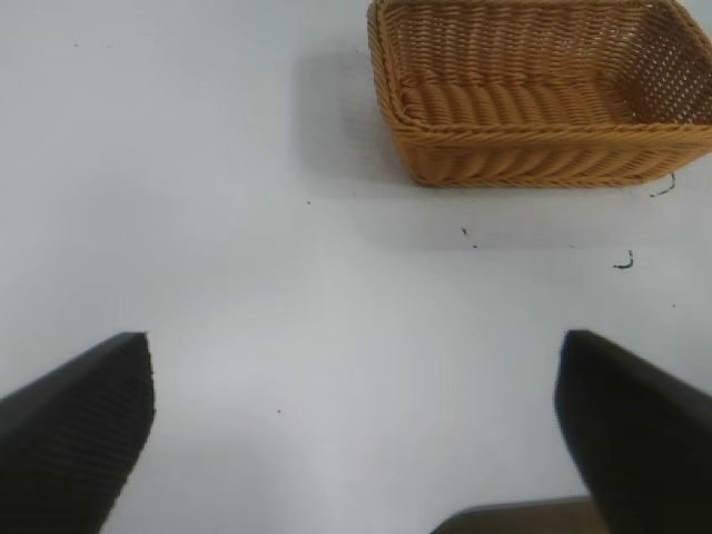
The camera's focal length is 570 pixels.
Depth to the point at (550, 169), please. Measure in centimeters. 37.4 centimeters
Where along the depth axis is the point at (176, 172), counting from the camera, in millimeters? 390 millimeters
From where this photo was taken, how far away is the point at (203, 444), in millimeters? 285 millimeters
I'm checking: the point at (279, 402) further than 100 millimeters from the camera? yes
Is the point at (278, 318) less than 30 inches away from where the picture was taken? yes
